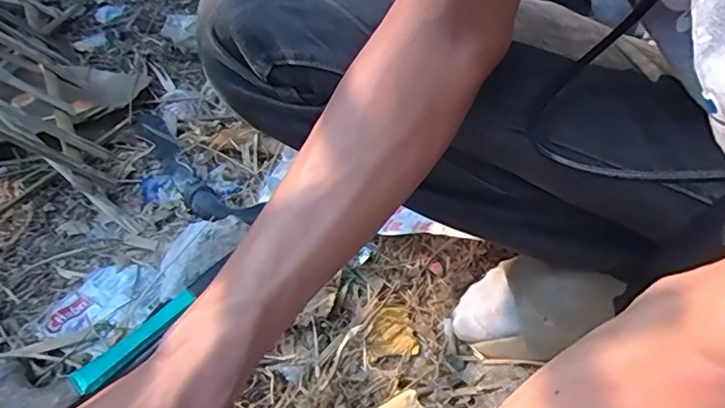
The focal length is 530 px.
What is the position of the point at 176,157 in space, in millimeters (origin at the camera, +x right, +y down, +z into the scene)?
(-257, -65, 728)

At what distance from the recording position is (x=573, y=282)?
0.476 meters

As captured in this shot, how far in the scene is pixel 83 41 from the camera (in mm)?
985

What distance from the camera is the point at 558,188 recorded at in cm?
37.8

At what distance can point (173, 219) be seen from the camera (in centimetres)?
64.4

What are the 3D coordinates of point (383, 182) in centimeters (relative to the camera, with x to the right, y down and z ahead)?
(1.2, -1.2, 29.1)

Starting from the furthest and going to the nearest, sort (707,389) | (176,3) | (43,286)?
(176,3)
(43,286)
(707,389)

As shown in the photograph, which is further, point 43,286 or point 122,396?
point 43,286

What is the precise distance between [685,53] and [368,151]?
185 millimetres

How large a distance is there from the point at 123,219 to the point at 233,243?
18.3cm

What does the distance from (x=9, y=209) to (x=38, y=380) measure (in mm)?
264

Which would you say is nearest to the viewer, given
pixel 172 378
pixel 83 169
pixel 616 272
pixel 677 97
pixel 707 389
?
pixel 707 389

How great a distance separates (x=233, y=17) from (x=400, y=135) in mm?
142

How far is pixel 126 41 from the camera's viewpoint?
98.7cm

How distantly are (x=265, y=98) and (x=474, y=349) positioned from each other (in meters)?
0.296

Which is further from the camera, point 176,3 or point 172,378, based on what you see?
point 176,3

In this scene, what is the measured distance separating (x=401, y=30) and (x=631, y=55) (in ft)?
0.593

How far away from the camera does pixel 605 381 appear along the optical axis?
249mm

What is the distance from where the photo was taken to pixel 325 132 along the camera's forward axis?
0.298m

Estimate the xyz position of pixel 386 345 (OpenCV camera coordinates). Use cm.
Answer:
(2.2, 13.1, 50.2)

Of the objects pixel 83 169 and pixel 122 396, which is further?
pixel 83 169

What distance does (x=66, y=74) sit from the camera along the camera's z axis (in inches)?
33.45

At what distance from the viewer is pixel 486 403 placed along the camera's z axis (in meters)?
0.446
